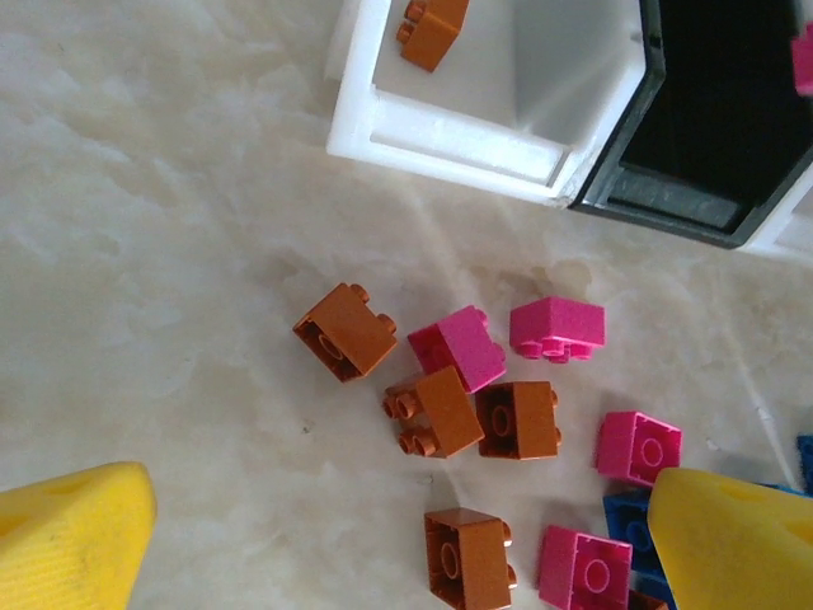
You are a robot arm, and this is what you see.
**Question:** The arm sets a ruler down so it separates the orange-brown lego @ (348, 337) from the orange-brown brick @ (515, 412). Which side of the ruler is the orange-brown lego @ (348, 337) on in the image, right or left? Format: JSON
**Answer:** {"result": "left"}

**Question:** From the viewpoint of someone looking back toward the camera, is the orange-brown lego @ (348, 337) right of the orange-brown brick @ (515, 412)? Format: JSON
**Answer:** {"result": "yes"}

